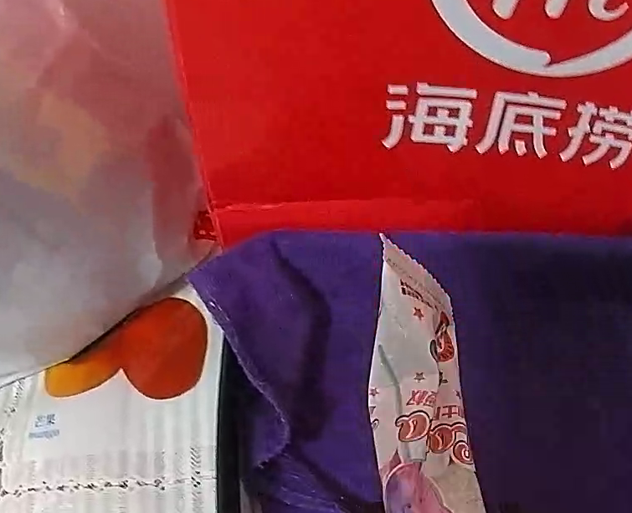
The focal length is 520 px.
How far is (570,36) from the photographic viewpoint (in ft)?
0.46

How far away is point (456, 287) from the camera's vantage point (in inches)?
8.22

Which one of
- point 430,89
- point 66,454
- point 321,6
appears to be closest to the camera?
point 321,6

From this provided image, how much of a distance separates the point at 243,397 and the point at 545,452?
11.6 cm

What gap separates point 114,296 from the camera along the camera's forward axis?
8.30 inches

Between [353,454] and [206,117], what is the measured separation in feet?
0.42

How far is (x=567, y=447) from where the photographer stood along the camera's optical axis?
172mm

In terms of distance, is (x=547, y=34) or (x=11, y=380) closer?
(x=547, y=34)

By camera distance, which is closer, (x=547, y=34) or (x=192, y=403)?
(x=547, y=34)

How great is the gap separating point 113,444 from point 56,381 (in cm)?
4.6

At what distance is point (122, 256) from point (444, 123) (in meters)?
0.13

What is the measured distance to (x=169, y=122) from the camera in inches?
8.78

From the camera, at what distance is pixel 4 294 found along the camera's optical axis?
16.4cm

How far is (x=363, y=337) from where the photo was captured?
207 millimetres

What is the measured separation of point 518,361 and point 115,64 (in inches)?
8.21

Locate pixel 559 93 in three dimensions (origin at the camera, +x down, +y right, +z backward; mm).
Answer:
(-60, 78, -157)

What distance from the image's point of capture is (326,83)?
16.0 centimetres

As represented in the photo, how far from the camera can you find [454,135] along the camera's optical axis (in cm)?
17.5

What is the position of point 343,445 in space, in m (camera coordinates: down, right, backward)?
(0.068, 0.009, -0.179)

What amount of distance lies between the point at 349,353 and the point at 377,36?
4.75 inches

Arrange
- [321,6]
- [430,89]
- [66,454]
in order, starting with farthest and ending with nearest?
[66,454], [430,89], [321,6]

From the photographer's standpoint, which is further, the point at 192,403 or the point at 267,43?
the point at 192,403

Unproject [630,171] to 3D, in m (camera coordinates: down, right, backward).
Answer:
(-0.041, 0.121, -0.177)
